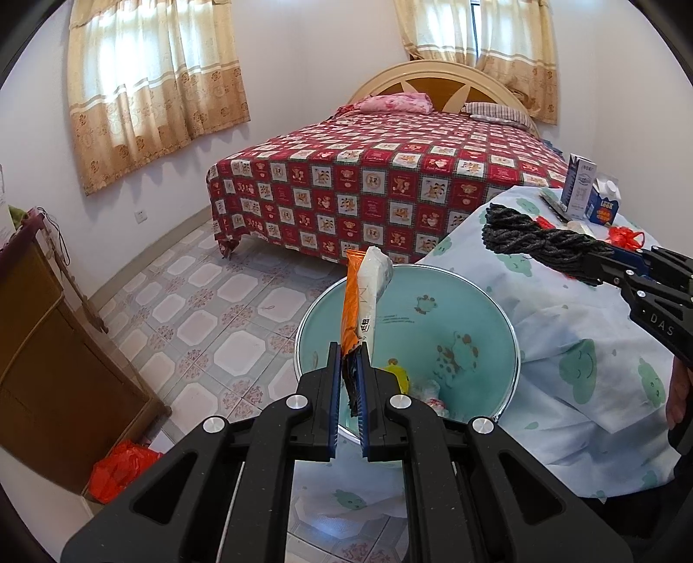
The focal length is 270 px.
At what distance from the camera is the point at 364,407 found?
7.7 cm

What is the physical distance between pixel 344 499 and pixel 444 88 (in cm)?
284.5

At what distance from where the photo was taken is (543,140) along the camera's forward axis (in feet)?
5.520

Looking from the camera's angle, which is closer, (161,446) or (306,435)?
(306,435)

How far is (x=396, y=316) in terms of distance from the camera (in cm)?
36.6

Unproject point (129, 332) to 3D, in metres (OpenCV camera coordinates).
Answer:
(-1.177, 0.257, 1.075)

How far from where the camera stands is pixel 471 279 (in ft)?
1.076

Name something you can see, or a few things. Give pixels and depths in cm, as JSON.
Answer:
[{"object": "teal basin", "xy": [468, 303], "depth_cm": 29.7}, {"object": "orange-and-white wrapper", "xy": [361, 298], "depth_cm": 12.9}]

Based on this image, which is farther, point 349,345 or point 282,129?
point 282,129

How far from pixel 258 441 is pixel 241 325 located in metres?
1.125

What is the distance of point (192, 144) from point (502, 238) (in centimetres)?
223.4

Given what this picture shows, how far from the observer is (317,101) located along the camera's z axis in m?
2.528

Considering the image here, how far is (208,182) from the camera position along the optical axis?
117.0 cm

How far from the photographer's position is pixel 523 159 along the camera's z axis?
0.672m

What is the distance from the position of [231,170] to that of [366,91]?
6.611 ft

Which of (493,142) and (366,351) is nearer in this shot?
(366,351)

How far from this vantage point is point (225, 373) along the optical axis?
898 mm

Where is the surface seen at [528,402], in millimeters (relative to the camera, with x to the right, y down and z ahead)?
(179, 117, 200)
